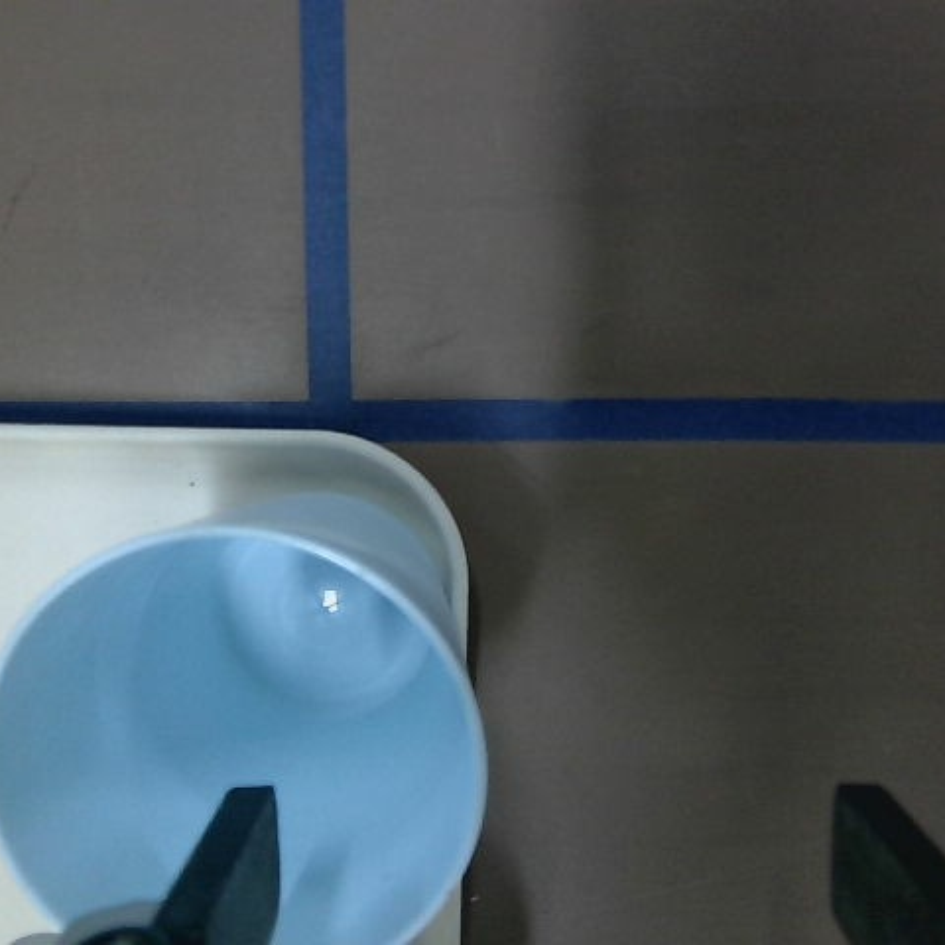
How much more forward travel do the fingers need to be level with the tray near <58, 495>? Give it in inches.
2.3
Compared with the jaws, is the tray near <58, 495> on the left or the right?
left
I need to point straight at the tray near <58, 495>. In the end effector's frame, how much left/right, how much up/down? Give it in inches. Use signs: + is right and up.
(-4.5, 1.8)
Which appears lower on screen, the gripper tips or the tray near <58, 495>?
the gripper tips
